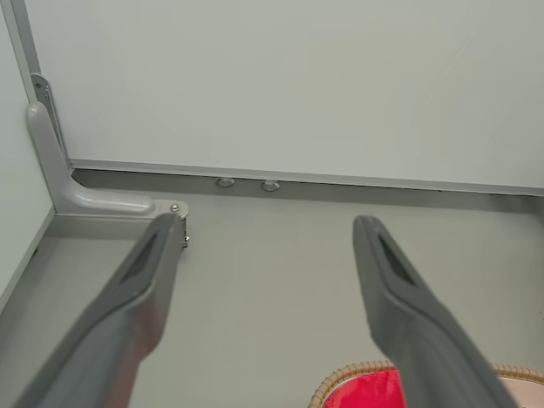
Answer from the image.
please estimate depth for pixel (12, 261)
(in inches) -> Maybe 20.9 inches.
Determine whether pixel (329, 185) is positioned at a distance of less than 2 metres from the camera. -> Yes
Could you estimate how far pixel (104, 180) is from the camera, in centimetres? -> Roughly 82.8 centimetres from the viewpoint.
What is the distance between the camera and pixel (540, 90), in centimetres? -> 70.0 centimetres, roughly.
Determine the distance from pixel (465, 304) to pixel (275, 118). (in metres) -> Roughly 0.428 metres.
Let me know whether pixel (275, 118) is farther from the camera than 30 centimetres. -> Yes
